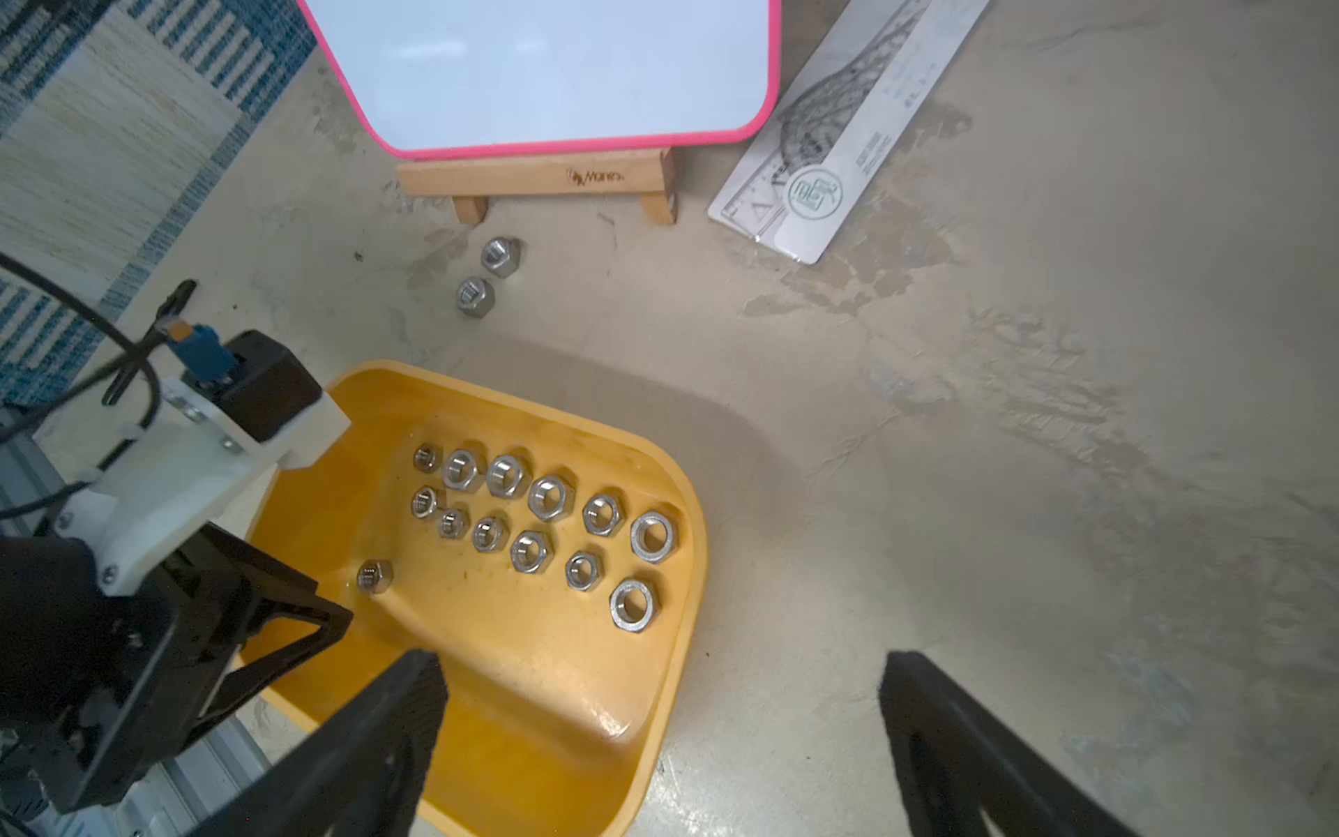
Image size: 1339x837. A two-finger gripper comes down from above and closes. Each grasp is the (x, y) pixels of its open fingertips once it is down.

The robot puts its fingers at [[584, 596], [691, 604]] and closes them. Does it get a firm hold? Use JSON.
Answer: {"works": true}

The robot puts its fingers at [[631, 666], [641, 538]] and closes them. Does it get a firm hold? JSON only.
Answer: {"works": false, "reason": "blocked"}

